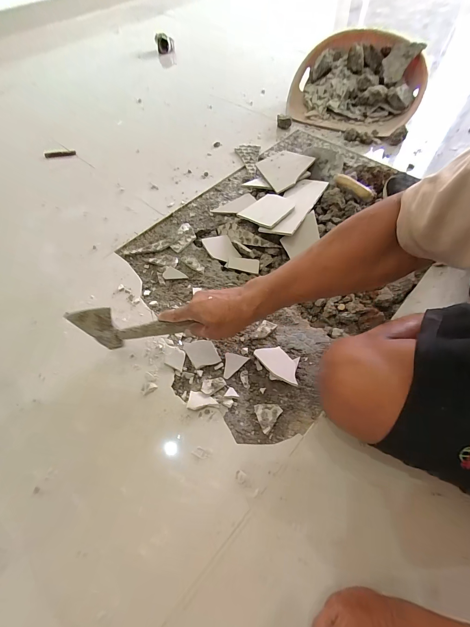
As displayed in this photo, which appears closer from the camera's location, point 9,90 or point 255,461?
point 255,461

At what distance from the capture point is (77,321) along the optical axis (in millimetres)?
476

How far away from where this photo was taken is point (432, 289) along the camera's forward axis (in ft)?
2.084

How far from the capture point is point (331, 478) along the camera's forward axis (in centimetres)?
45.1

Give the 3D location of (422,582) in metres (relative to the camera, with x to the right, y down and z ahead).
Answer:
(0.244, 0.350, 0.374)

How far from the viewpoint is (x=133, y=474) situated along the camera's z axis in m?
0.464

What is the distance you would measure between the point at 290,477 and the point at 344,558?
0.118 meters

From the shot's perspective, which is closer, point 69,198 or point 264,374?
point 264,374

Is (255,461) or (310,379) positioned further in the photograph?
(310,379)

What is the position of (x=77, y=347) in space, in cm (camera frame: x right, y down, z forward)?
(-31.3, 6.7, 57.3)

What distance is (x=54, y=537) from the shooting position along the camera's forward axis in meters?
0.414

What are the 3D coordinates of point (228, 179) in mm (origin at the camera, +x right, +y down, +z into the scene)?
(-20, -402, 859)

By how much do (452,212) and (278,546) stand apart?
0.472m

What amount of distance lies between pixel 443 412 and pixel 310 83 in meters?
1.201

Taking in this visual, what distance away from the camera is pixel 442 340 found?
1.368ft

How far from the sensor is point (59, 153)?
928 millimetres

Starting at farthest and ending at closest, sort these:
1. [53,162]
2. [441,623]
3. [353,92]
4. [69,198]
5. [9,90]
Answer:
1. [9,90]
2. [353,92]
3. [53,162]
4. [69,198]
5. [441,623]

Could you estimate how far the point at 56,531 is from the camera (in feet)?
1.372

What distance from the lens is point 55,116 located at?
1.124m

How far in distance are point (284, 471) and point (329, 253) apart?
1.115 ft

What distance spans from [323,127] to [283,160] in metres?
0.320

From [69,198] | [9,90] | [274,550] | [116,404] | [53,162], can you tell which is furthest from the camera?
[9,90]

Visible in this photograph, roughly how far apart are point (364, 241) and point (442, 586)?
0.449 metres
